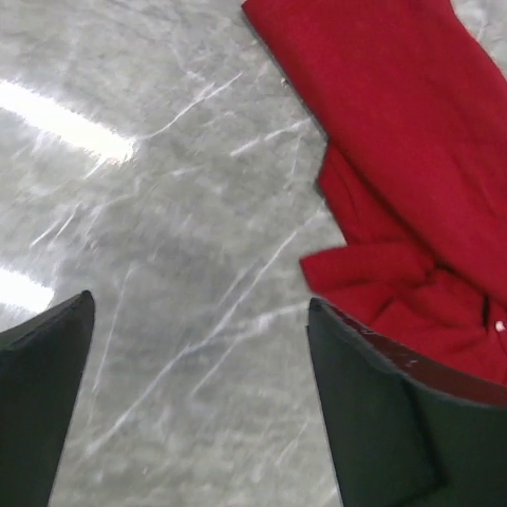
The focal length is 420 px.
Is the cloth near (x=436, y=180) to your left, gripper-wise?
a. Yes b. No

b. No

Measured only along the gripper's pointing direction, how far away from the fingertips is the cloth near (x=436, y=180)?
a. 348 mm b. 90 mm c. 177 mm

c. 177 mm

